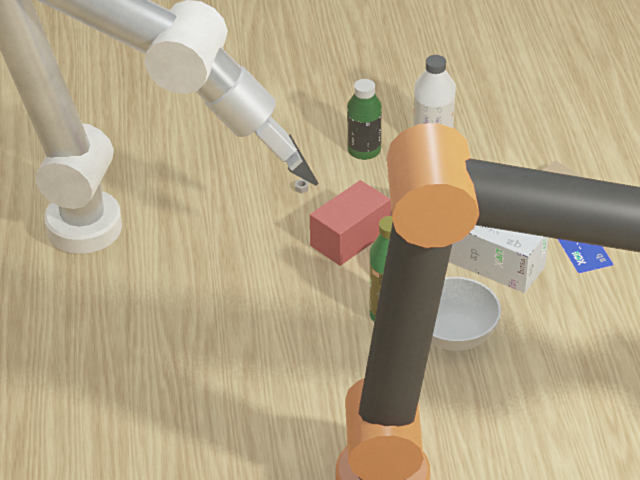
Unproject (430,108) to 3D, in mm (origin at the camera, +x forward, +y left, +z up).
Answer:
(2501, -162, 193)

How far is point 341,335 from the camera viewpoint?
228.8cm

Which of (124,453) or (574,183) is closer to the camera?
(574,183)

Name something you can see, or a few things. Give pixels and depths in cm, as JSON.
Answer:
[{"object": "bottle", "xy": [434, 94], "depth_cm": 248.6}]

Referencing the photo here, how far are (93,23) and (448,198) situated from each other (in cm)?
63.4

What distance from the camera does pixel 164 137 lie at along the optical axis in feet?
8.521

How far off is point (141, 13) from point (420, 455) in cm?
64.8

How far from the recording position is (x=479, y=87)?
2.675 meters

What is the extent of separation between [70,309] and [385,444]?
56.7 cm

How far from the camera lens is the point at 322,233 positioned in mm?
2375

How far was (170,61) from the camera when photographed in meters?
2.125

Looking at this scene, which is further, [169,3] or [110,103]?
[169,3]

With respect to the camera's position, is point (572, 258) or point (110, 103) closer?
point (572, 258)

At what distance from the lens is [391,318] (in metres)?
1.862

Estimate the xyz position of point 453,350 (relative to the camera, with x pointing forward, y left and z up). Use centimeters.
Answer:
(223.8, -17.5, -14.5)

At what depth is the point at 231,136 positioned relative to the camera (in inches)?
102.22

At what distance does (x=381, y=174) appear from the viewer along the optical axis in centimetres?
252.7

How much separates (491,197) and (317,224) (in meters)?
0.658
